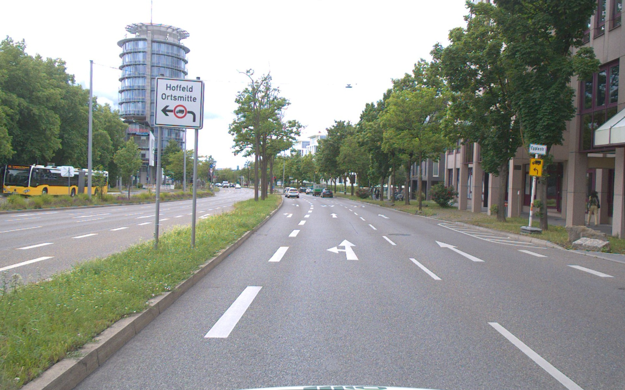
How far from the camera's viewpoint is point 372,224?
77.9 ft

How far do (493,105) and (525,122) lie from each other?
5.19ft

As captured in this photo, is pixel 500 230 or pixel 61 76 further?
pixel 61 76

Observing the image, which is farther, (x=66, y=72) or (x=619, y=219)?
(x=66, y=72)

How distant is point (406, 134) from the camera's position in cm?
3856

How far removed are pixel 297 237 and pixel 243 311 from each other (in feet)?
34.2

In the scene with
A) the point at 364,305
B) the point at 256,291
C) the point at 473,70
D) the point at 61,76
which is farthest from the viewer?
the point at 61,76

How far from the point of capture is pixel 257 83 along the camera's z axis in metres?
44.4

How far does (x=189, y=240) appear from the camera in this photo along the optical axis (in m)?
12.7

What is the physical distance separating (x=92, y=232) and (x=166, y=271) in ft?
36.7

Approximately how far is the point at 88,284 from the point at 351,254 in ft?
24.4

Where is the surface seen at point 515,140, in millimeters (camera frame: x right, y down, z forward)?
(9307, -2296, 24701)

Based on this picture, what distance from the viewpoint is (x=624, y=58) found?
769 inches

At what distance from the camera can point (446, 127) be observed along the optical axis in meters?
27.8

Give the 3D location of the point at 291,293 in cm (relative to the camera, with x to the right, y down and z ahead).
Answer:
(-40, 147, 798)

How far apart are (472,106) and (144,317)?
20.6 m

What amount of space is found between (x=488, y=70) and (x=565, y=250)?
9754 millimetres

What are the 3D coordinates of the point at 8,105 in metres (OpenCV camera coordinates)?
(-30.25, -8.05, 51.48)

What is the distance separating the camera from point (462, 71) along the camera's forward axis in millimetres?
22217

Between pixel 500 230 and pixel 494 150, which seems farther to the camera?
pixel 494 150

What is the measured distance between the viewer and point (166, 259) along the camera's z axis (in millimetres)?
9012

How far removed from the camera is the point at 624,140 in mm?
17480

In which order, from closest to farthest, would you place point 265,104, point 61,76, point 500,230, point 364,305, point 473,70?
point 364,305, point 500,230, point 473,70, point 265,104, point 61,76
